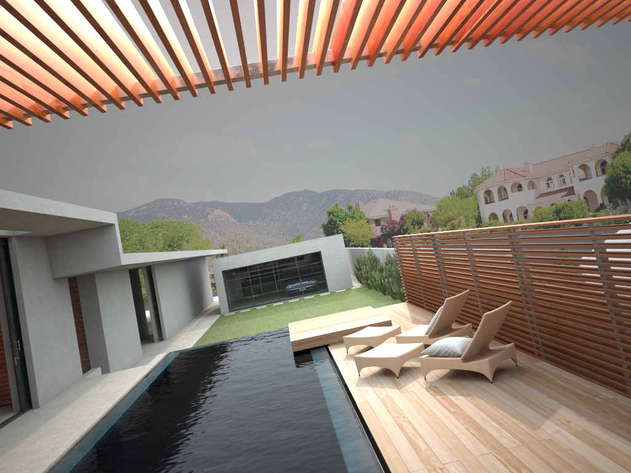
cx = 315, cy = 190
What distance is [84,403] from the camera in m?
9.76

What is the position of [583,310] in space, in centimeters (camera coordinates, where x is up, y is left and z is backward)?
(-126, -281, -571)

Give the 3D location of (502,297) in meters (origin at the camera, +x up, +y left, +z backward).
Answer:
(-1.55, -2.73, -7.96)

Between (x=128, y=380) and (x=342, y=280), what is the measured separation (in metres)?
17.6

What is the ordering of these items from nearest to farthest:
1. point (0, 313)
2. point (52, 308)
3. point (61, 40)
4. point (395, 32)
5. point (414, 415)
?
point (61, 40)
point (395, 32)
point (414, 415)
point (0, 313)
point (52, 308)

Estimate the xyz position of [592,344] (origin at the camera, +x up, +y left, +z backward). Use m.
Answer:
(-1.60, -2.88, -5.67)

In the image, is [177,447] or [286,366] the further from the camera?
[286,366]

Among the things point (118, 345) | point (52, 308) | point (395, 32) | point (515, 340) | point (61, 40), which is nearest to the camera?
point (61, 40)

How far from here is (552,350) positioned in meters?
6.60

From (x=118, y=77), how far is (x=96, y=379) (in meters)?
11.0

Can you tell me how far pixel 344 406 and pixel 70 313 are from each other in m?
8.26

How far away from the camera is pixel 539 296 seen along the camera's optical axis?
6.65m

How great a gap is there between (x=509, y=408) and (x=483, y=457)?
1.13m

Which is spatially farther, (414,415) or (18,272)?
(18,272)

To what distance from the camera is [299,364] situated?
31.0 ft

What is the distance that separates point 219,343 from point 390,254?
10.2m

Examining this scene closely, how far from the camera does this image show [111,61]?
2.75m

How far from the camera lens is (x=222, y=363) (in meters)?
11.0

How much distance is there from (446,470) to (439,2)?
12.2 ft

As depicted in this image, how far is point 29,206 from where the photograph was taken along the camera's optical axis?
25.9 feet

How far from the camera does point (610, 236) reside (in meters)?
5.01

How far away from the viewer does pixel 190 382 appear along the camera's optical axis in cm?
977

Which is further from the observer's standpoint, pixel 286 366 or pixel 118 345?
pixel 118 345
